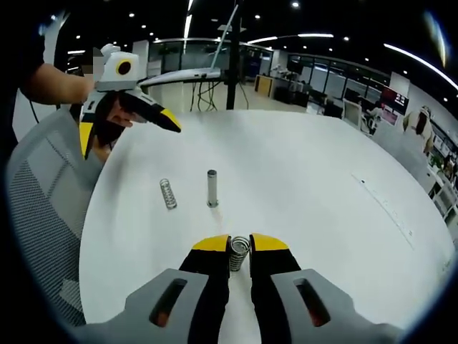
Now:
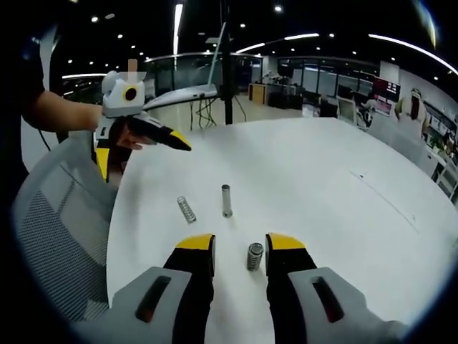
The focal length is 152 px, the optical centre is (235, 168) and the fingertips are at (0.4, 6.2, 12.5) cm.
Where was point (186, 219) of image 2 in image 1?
[165, 205]
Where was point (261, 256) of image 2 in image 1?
[244, 256]
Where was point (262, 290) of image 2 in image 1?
[246, 292]
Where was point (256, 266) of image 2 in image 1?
[237, 267]
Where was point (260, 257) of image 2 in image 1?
[242, 258]
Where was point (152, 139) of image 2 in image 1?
[142, 117]
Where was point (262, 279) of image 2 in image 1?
[244, 280]
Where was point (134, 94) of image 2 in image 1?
[129, 68]
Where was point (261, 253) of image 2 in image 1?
[244, 253]
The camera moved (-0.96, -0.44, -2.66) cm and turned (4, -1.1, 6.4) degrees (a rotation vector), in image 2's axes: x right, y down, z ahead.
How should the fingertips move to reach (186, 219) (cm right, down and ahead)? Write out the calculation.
Same point in image 1: (165, 205)
Lens distortion: small
With the camera's turn undone = (165, 205) rotated by (-4, 1.1, -6.4) degrees = (172, 224)
Disparity in x = 172 - 186 = -14 px
Pixels from centre = 172 - 235 = -63 px
Depth = (focal length × move right - pixels from centre × move ahead) / disparity = (152 × (-0.96) - (-63) × (-2.66)) / (-14) = (-145.92 - 167.58) / (-14) = -313.5 / (-14) = 22.4 cm
Right of the camera ≈ -7.8 cm
Down from the camera ≈ 8.1 cm
Offset = (right, down, depth) - fingertips = (-7.8, 8.1, 22.4) - (0.4, 6.2, 12.5) = (-8.2, 1.9, 9.9) cm
If I closed now, would that point be between the fingertips? no
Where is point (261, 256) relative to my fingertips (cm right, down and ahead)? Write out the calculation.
Same point in image 1: (244, 256)
Lens distortion: too large to triangulate
Estimated depth ≈ 13.9 cm
Right of the camera ≈ 2.8 cm
Down from the camera ≈ 9.2 cm
Offset = (right, down, depth) - fingertips = (2.8, 9.2, 13.9) - (0.4, 6.2, 12.5) = (2.4, 3.0, 1.4) cm
If I closed now, would that point be between the fingertips? no
